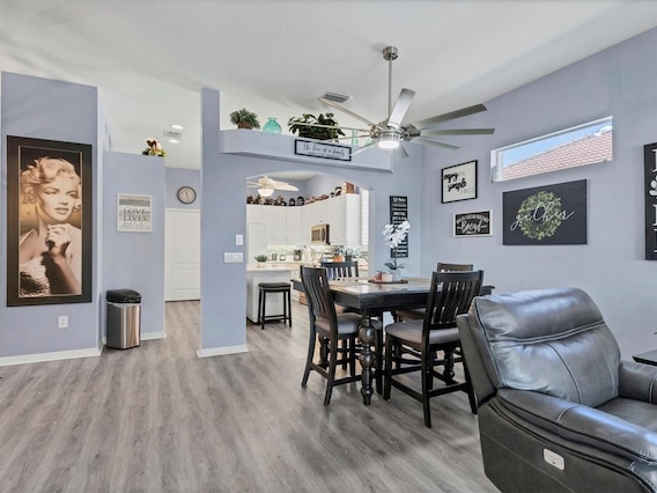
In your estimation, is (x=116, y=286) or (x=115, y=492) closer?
(x=115, y=492)

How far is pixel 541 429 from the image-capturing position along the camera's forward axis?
139 centimetres

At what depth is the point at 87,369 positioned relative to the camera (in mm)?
3747

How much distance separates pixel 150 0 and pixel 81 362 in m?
3.44

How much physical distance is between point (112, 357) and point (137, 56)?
308 centimetres

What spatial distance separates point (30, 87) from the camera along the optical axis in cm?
395

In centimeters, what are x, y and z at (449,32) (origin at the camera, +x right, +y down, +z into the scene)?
(98, -172, 297)

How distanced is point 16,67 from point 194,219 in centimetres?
466

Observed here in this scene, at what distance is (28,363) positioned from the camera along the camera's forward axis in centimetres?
392

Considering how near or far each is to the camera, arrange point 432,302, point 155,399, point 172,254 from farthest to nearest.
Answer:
1. point 172,254
2. point 155,399
3. point 432,302

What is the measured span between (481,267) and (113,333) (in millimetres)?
4368

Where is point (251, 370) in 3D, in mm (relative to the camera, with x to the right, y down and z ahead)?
(-745, 1214, 3689)

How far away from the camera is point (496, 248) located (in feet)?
13.6

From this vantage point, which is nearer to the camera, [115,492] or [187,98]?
[115,492]

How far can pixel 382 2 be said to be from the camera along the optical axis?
8.73ft

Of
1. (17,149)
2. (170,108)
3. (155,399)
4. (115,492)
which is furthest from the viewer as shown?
(170,108)

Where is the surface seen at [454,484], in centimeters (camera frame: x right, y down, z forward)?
(65, 122, 190)

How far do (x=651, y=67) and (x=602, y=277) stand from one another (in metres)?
1.69

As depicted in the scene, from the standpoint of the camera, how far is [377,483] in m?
1.92

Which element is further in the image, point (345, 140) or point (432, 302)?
point (345, 140)

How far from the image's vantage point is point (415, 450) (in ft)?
7.27

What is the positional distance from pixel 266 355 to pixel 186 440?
1782mm

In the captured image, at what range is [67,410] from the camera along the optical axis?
2836 mm
